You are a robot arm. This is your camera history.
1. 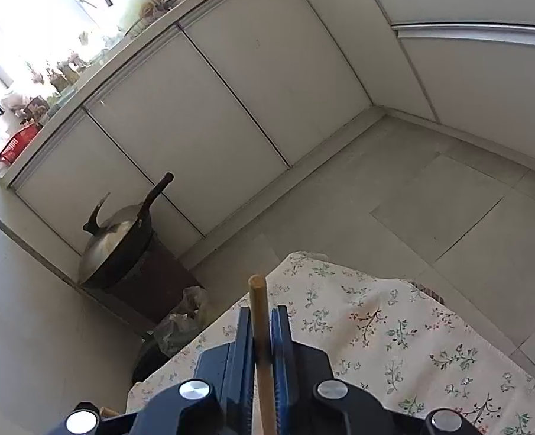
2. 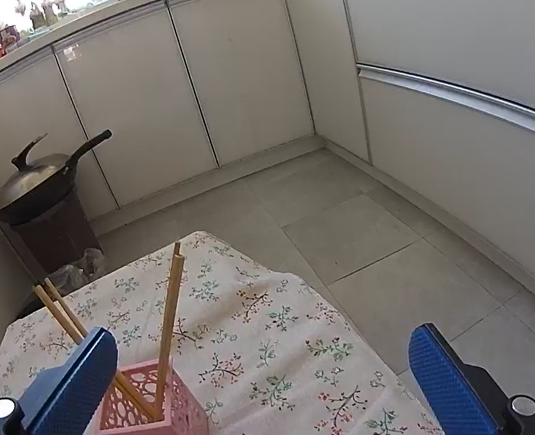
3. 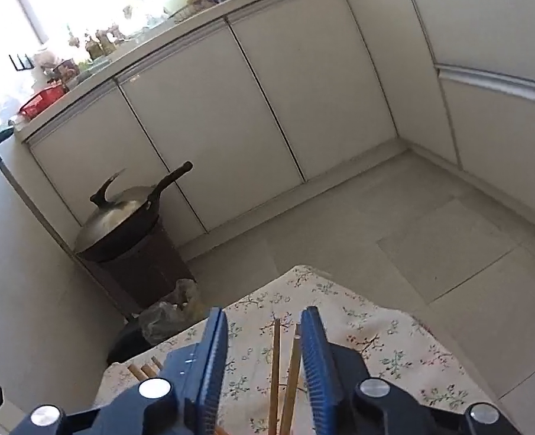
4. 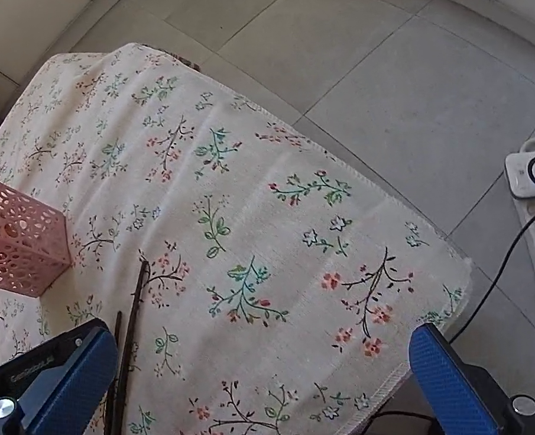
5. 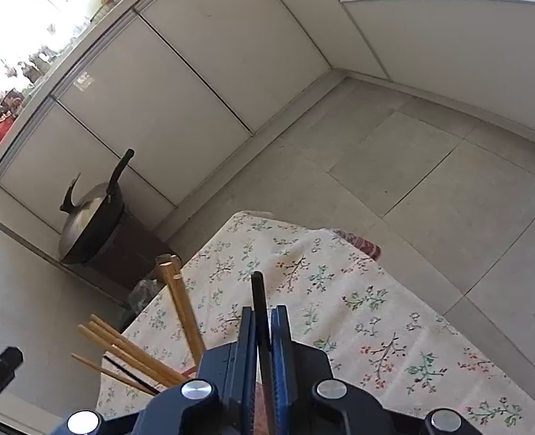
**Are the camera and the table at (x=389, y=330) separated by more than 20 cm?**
yes

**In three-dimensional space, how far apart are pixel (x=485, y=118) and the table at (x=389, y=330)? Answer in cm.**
Just about 66.7 cm.

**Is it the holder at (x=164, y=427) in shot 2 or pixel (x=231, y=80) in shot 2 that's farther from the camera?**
Pixel (x=231, y=80) in shot 2 is the farther one.

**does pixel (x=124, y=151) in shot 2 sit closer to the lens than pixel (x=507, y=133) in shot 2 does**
no

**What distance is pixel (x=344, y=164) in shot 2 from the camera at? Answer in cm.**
Close to 134.1 cm.

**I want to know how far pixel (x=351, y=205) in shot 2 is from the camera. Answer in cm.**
I'd say 111.4 cm.

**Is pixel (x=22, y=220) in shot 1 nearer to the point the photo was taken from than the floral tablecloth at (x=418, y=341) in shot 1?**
no

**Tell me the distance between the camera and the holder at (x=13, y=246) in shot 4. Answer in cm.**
Depth: 25.4 cm.

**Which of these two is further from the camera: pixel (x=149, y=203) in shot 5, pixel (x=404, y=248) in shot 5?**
Pixel (x=149, y=203) in shot 5 is further away.

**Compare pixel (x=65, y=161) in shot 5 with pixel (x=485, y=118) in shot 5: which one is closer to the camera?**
Pixel (x=485, y=118) in shot 5 is closer to the camera.

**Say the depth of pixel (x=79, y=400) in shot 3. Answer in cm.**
Approximately 76.8 cm.

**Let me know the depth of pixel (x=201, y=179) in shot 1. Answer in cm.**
125.4 cm or so.

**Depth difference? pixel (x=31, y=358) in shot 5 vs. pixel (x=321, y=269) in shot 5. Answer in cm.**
I'd say 27.0 cm.

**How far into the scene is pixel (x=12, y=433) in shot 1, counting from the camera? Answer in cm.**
The depth is 42.2 cm.

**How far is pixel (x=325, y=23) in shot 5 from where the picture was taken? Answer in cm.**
That's 103.2 cm.

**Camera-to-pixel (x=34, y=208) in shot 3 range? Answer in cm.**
80.8 cm from the camera.

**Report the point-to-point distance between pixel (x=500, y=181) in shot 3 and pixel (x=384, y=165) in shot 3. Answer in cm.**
They're about 59.8 cm apart.

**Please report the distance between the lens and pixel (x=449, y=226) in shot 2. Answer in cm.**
Pixel (x=449, y=226) in shot 2 sits about 88.0 cm away.

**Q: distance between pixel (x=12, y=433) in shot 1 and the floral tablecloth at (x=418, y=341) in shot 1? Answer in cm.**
Roughly 65.1 cm.

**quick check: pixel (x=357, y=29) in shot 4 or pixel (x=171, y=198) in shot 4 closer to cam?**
Pixel (x=171, y=198) in shot 4 is nearer the lens.

